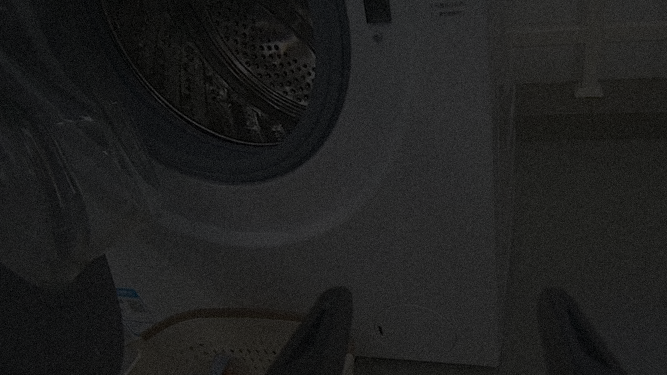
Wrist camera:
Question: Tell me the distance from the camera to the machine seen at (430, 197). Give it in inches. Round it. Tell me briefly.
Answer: Around 18 inches.

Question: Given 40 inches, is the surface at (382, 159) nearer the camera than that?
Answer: yes

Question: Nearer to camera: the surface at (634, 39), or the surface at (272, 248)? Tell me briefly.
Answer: The surface at (272, 248) sits closer.

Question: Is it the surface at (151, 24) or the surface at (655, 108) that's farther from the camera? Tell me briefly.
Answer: The surface at (655, 108).

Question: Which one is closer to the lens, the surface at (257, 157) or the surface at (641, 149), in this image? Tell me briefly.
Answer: The nearer one is the surface at (257, 157).

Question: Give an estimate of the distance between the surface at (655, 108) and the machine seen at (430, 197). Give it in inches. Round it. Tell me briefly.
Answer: I'd say 33 inches.

